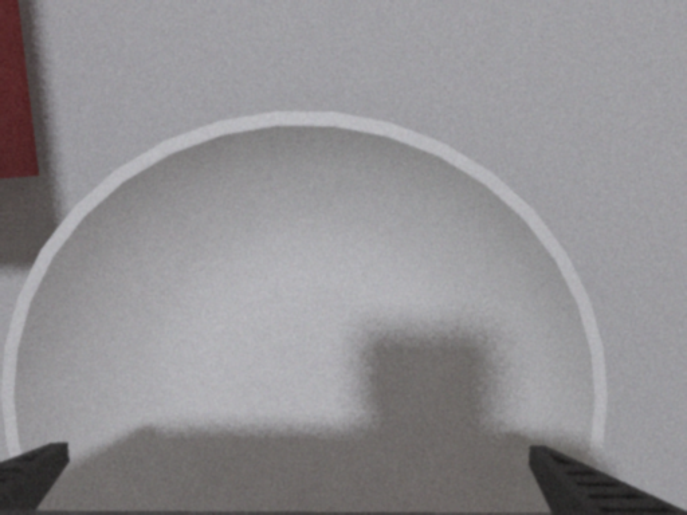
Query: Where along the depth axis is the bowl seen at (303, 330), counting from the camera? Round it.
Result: 0.16 m
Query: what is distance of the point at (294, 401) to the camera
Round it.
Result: 0.17 m
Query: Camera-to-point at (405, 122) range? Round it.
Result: 0.15 m
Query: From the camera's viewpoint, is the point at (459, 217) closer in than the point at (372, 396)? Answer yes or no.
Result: Yes
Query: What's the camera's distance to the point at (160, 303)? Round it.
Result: 0.15 m
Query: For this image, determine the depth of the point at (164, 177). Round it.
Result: 0.13 m
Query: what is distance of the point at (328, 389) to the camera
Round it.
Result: 0.16 m
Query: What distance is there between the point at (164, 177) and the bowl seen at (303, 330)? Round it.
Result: 0.06 m
